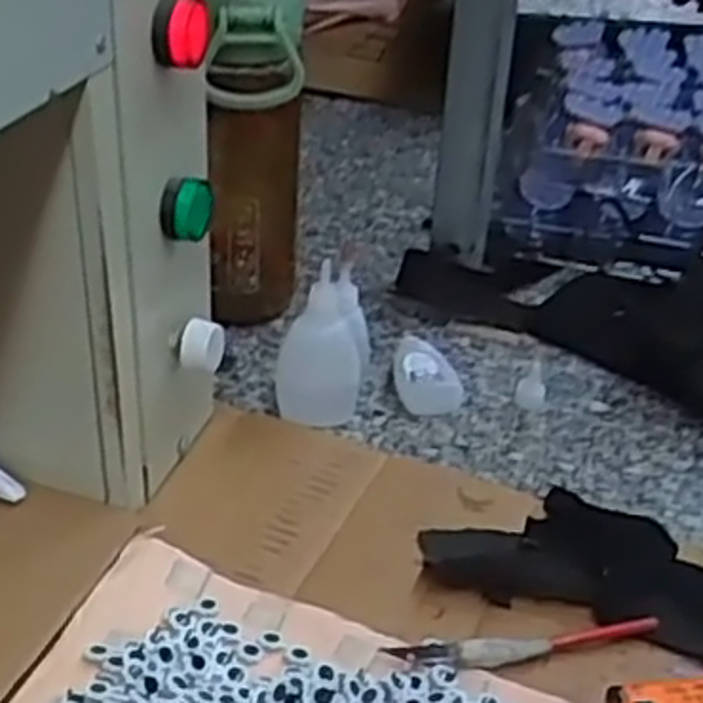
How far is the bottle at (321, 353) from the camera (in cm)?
63.9
